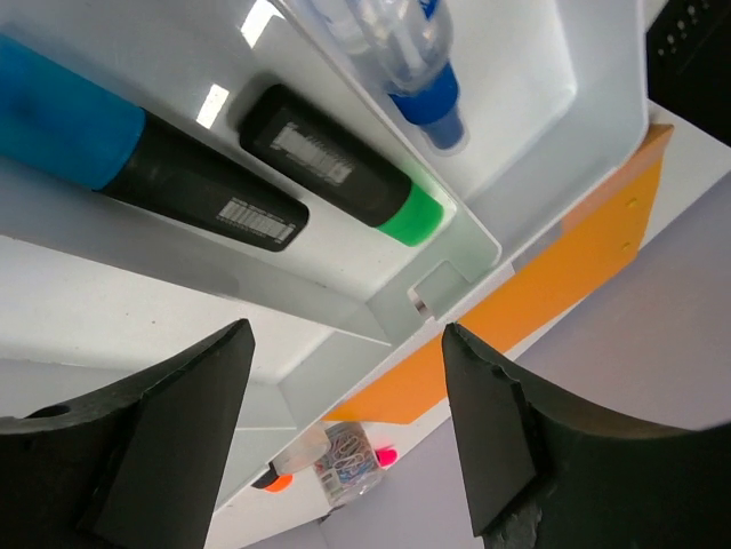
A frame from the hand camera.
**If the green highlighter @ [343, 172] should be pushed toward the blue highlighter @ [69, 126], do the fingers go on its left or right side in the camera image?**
Right

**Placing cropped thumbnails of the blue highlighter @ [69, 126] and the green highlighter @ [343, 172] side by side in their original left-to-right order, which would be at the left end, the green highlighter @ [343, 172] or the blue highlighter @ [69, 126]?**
The blue highlighter

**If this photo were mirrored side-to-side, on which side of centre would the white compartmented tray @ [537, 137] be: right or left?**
Left

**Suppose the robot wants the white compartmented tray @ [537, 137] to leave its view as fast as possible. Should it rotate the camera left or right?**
Left

